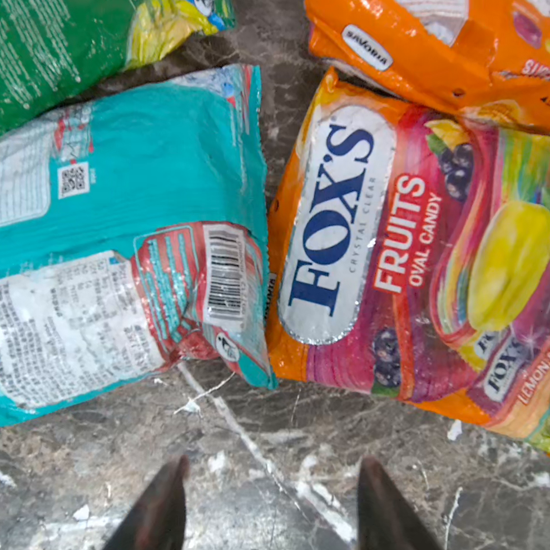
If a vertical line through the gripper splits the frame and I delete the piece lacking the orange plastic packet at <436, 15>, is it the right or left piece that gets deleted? left
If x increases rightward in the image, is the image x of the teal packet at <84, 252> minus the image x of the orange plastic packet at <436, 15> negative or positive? negative
